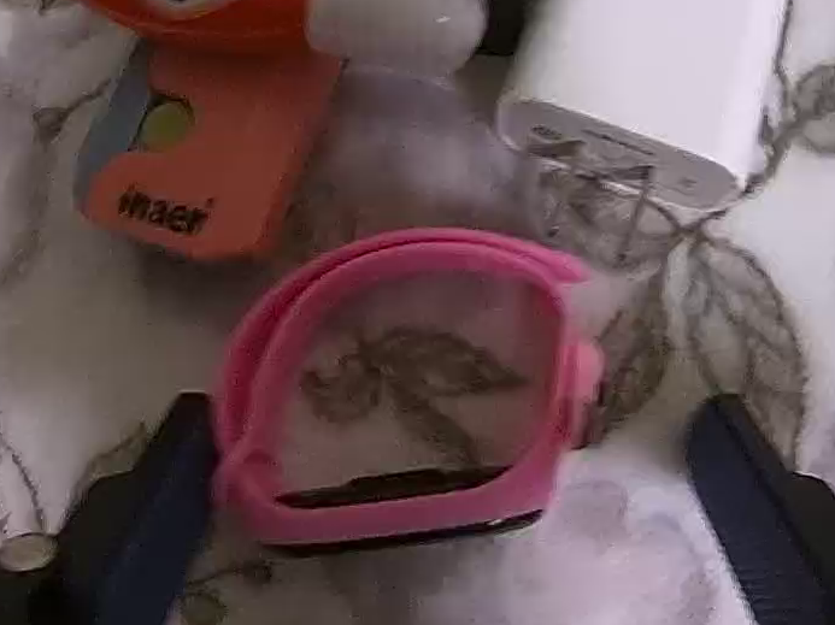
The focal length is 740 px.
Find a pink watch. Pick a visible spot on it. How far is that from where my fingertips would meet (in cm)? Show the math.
Where the fingertips would meet: at (457, 413), depth ≈ 12.9 cm
Pink watch: at (418, 505), depth ≈ 10.6 cm
Forward = object depth - fingertip depth = 10.6 - 12.9 = -2.3 cm
Right of the fingertips ≈ -0.6 cm
Down from the fingertips ≈ 0.8 cm
Straight-line distance = sqrt(forward^2 + right^2 + down^2) = sqrt((-2.3)^2 + (-0.6)^2 + 0.8^2) = 2.5 cm
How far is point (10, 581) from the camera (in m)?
0.064
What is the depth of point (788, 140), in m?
0.131
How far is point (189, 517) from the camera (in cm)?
9.2
